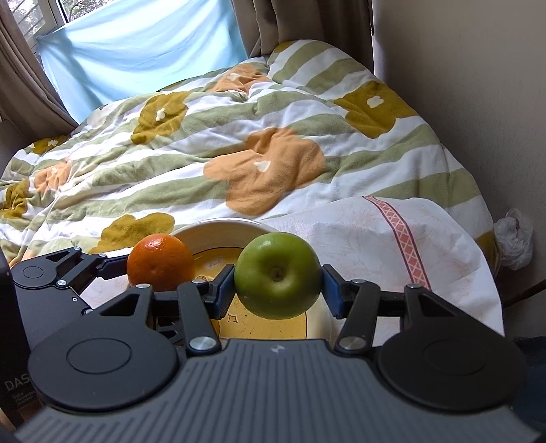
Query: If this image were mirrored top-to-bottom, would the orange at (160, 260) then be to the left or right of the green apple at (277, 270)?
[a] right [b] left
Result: [b]
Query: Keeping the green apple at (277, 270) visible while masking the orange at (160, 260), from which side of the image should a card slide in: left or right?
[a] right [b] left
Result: [b]
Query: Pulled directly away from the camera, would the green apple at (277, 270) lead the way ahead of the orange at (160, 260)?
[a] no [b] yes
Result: [a]
